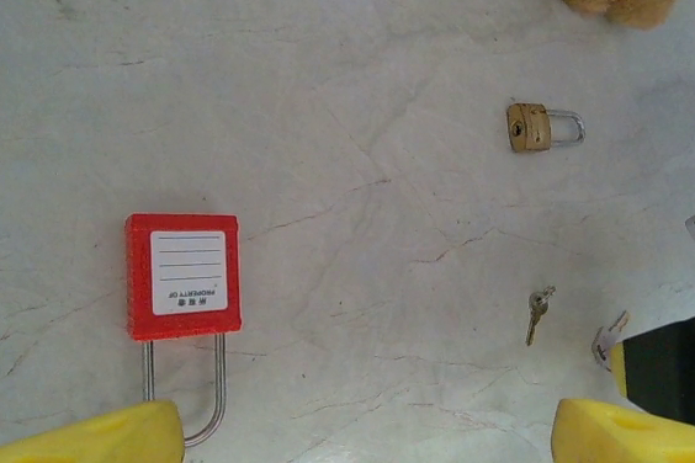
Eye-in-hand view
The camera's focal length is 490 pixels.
Operator: Between the red padlock at (184, 276) and the image centre, which has the larger pixel x-coordinate, the centre or the object?
Robot: The centre
Operator: If the gripper must avoid moving toward the brass padlock at (532, 127), should it shift right or left in the camera image?
Robot: Left
Operator: Relative to the red padlock at (184, 276), does the gripper go toward or away from it when sliding slightly right in the camera's view?
Robot: Away from
Operator: First claim: the red padlock at (184, 276) is closer to the camera than the brass padlock at (532, 127). Second claim: the brass padlock at (532, 127) is closer to the camera than the red padlock at (184, 276). Which should be rejected, the first claim or the second claim?
Robot: The second claim
Operator: Turn the image a quarter turn anticlockwise: which of the brass padlock at (532, 127) or the red padlock at (184, 276) is then nearer the left-hand edge?
Robot: The brass padlock
Operator: If the brass padlock at (532, 127) were picked up and set down right beside the red padlock at (184, 276), would it have moved mostly away from the camera or toward the camera?
Robot: Toward the camera
